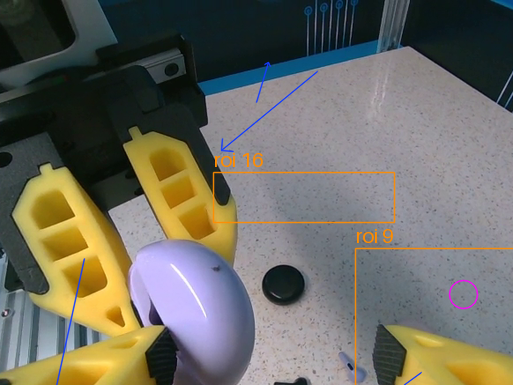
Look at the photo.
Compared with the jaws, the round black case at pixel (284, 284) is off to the right.
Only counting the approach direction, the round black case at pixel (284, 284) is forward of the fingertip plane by 25 cm.
